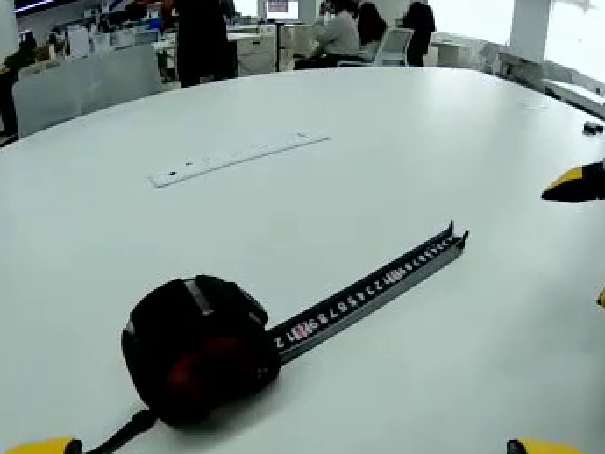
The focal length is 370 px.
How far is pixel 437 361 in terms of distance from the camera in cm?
25.3

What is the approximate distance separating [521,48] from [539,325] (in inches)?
231.35

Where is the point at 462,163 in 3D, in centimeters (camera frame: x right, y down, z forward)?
(26.9, -11.6, 59.5)

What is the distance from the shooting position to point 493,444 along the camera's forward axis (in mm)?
192

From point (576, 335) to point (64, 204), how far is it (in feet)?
2.075

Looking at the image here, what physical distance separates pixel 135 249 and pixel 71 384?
166 mm

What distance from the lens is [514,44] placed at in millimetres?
4503

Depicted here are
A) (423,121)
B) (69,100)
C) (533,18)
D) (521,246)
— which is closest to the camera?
(521,246)

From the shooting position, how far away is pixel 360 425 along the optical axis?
21.0 cm

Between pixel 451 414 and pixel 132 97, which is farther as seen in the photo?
pixel 132 97

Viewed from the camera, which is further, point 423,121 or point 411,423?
point 423,121

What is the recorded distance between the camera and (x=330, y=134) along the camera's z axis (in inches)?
26.37

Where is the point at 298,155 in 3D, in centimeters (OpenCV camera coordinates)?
(-0.6, -11.2, 57.3)

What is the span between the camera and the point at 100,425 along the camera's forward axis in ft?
0.649

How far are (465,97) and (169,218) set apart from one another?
3.651ft

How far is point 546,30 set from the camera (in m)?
4.048

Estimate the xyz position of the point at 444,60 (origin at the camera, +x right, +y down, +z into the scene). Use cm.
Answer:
(202.8, -253.7, 486.6)

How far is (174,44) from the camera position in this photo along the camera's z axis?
3.136m

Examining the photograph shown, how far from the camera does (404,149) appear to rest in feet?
2.044

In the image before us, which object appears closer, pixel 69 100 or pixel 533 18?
pixel 69 100

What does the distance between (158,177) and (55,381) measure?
33.7cm

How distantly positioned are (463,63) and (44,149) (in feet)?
19.244

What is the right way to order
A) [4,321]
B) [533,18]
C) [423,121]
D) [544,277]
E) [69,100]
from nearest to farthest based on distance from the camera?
[4,321] < [544,277] < [423,121] < [69,100] < [533,18]
